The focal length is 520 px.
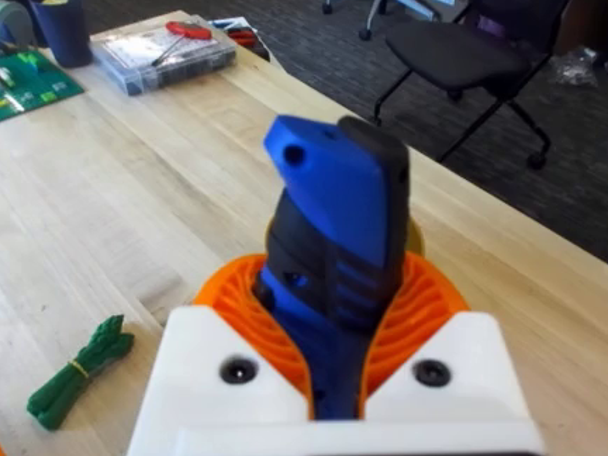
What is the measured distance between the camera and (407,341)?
0.129m

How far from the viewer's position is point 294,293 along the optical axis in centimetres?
15.9

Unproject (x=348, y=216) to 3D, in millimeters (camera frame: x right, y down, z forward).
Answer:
(13, -3, 148)

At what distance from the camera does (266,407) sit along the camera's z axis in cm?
11.0

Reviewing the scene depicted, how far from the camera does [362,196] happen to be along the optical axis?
14.5 cm

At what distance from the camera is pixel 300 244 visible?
0.154 m

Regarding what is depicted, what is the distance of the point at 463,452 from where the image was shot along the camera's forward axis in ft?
0.307

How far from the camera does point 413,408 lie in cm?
10.7

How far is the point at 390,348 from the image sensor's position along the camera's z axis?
0.128 m

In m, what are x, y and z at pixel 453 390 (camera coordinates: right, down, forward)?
(0.033, 0.036, 0.112)

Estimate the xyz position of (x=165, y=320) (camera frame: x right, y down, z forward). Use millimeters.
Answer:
(-131, 88, 493)

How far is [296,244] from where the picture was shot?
15.5 centimetres
